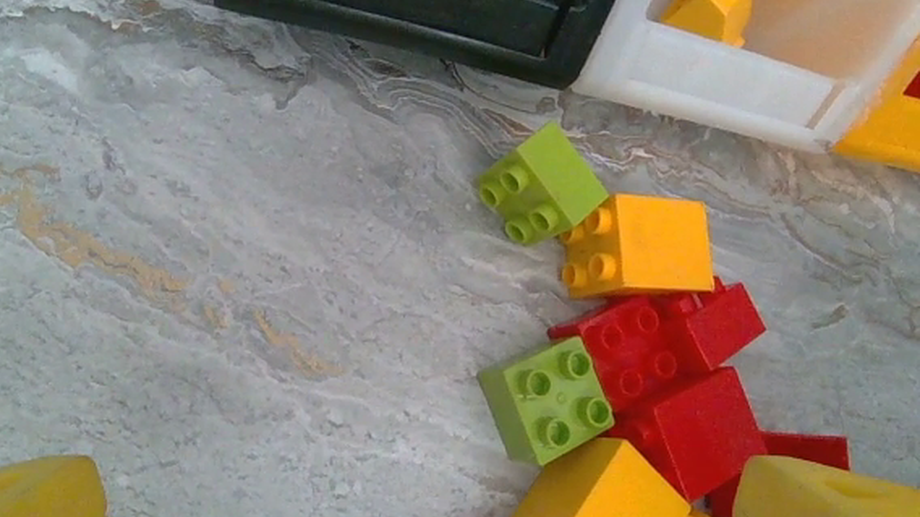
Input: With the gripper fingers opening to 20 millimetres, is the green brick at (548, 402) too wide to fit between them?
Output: yes
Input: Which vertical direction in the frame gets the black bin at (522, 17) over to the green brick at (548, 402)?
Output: down
